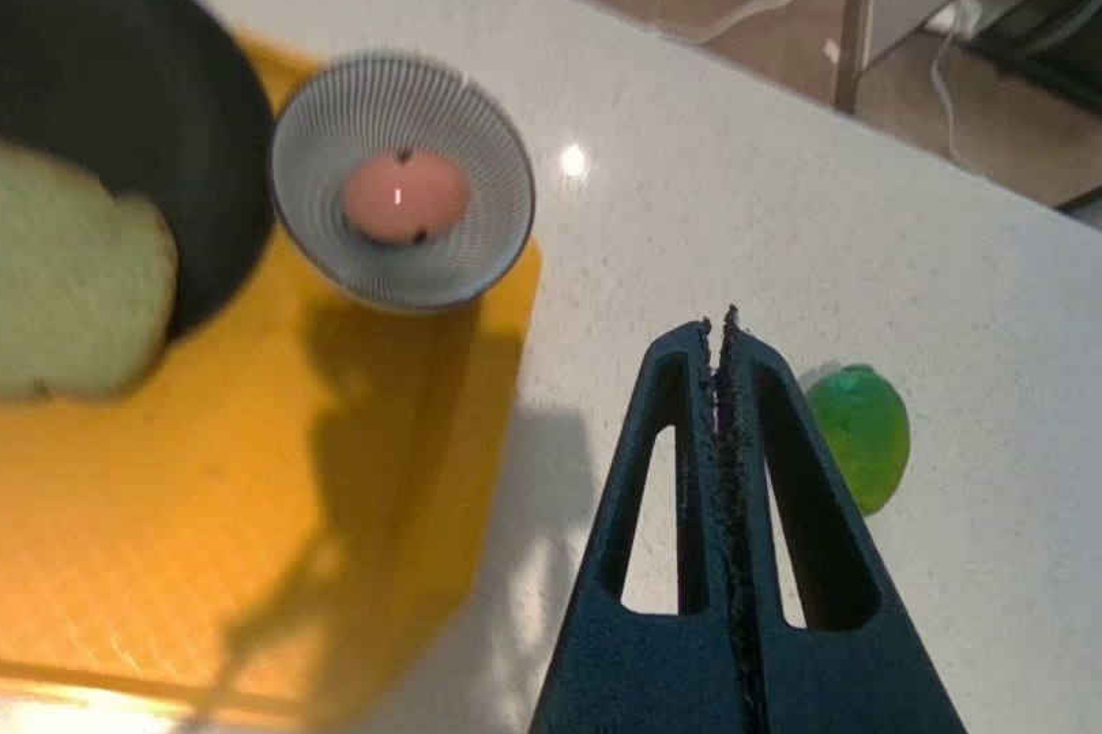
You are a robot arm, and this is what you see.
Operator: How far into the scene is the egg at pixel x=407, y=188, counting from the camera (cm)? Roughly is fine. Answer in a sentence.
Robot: From where the picture was taken, the egg at pixel x=407, y=188 is about 39 centimetres away.
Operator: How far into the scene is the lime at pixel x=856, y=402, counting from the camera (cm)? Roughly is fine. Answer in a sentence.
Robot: From where the picture was taken, the lime at pixel x=856, y=402 is about 46 centimetres away.
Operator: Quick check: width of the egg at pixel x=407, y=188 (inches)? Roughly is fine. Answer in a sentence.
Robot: For the egg at pixel x=407, y=188, the width is 2 inches.
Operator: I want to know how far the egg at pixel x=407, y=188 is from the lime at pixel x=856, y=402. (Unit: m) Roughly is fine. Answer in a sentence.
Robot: The 3D distance between the egg at pixel x=407, y=188 and the lime at pixel x=856, y=402 comes to 0.25 metres.
